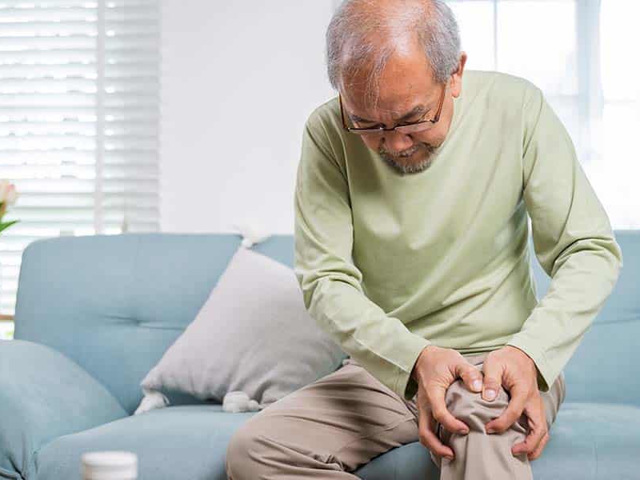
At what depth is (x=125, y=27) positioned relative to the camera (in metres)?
3.47

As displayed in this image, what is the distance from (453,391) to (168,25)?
2.36 meters

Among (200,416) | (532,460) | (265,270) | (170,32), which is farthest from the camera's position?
(170,32)

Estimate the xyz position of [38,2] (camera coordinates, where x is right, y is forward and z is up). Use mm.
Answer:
(-1094, 3526, 923)

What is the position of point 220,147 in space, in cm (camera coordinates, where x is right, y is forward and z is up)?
(-36, 329, 34)

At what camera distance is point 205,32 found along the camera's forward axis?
333 cm

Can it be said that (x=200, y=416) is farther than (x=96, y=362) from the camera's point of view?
No

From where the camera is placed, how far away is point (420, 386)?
1.41 metres

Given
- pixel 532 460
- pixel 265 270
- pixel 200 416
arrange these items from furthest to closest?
pixel 265 270, pixel 200 416, pixel 532 460

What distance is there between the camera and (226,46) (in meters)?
3.31

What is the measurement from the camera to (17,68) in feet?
11.6

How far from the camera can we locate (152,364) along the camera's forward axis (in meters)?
2.40

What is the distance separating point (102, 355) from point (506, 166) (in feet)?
4.11

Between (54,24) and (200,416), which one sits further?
(54,24)

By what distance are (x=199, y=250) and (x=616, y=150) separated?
5.23 ft

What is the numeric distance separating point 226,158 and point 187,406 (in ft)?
4.09

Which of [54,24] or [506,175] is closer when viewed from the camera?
[506,175]

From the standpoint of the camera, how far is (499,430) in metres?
1.32

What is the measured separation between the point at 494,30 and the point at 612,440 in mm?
1961

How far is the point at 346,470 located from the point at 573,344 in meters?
0.46

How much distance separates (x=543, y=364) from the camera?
1.41m

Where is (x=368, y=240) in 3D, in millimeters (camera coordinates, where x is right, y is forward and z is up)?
(92, 1720, -1)

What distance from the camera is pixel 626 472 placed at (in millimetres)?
1637
